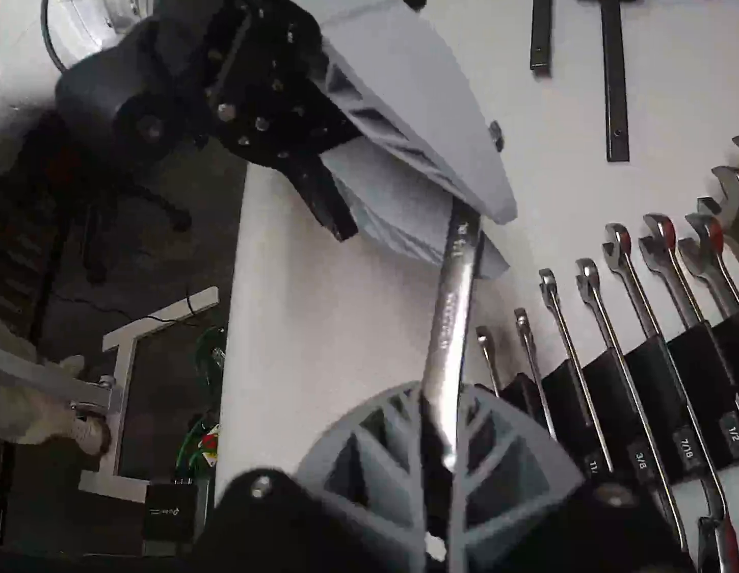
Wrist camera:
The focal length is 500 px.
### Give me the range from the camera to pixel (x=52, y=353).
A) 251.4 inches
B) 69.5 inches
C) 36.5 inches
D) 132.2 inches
B

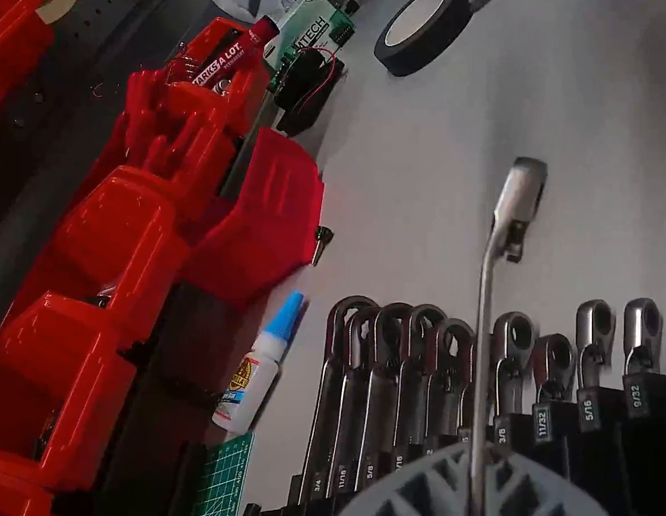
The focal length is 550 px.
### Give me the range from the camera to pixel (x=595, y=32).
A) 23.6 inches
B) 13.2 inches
B

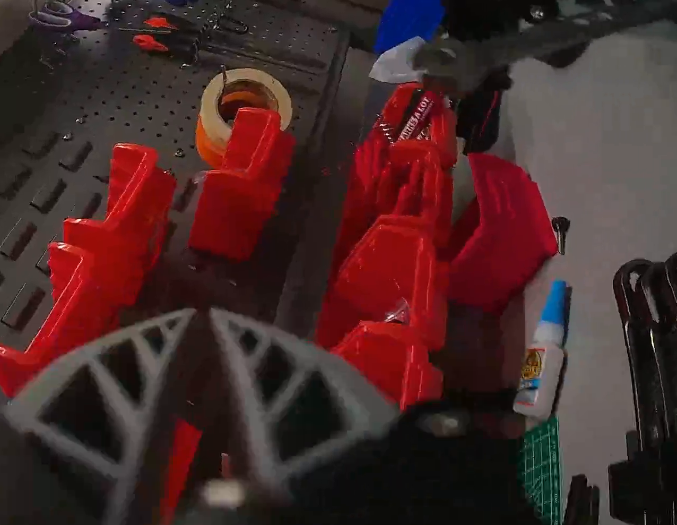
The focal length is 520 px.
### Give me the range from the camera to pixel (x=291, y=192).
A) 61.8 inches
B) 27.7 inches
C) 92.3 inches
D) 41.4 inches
B

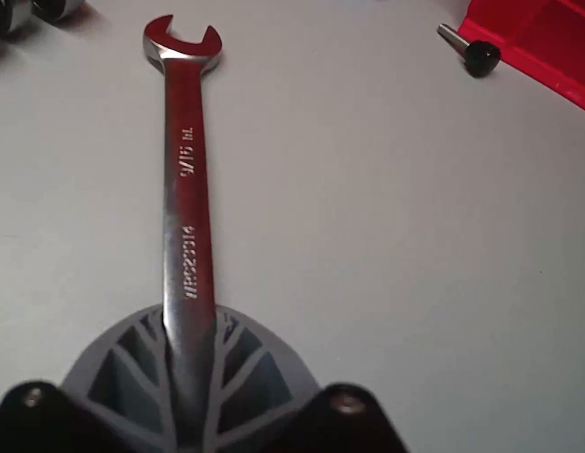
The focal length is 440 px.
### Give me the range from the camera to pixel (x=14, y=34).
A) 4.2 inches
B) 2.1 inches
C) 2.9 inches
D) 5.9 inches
D

